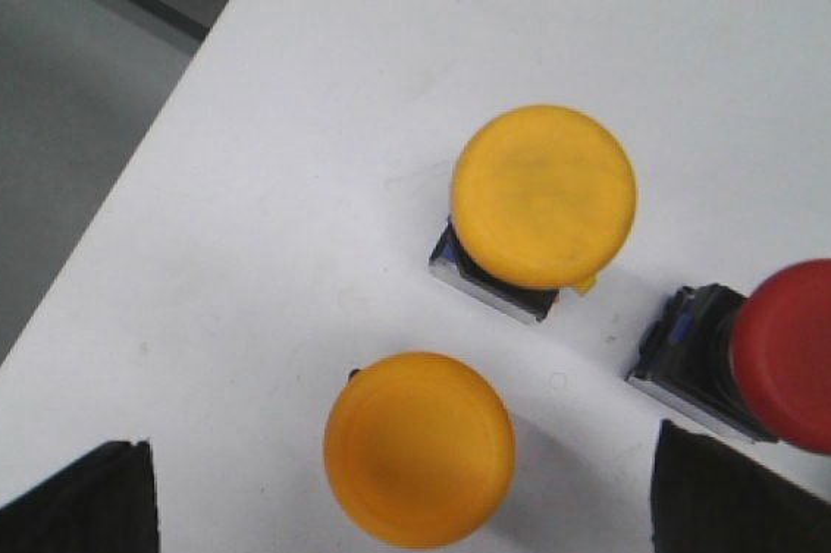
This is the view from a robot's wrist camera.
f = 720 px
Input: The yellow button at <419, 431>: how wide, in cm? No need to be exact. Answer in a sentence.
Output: From the image, the width of the yellow button at <419, 431> is estimated at 4 centimetres.
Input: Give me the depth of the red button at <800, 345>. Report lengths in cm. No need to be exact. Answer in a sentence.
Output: The distance between the lens and the red button at <800, 345> is 14 centimetres.
